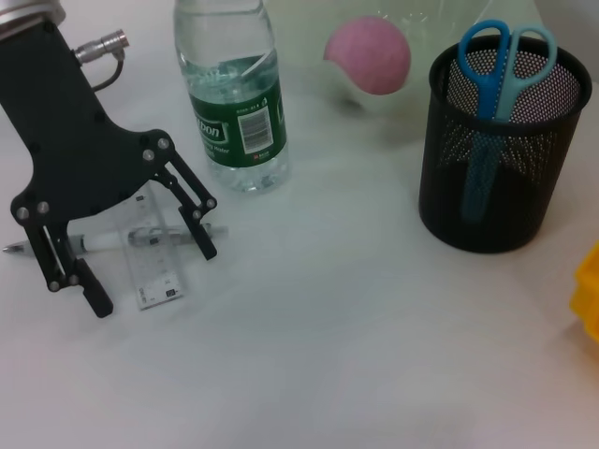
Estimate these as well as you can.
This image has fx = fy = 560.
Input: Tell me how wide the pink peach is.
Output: 6.4 cm
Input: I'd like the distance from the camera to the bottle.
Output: 34.1 cm
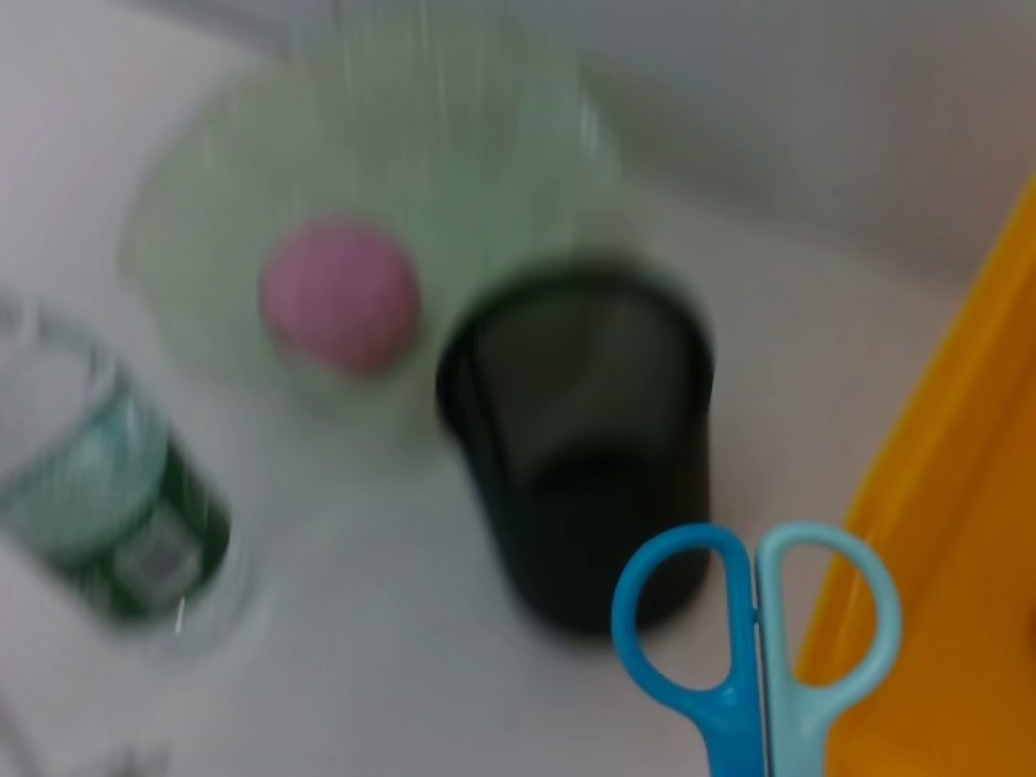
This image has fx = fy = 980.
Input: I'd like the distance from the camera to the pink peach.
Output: 39.2 cm
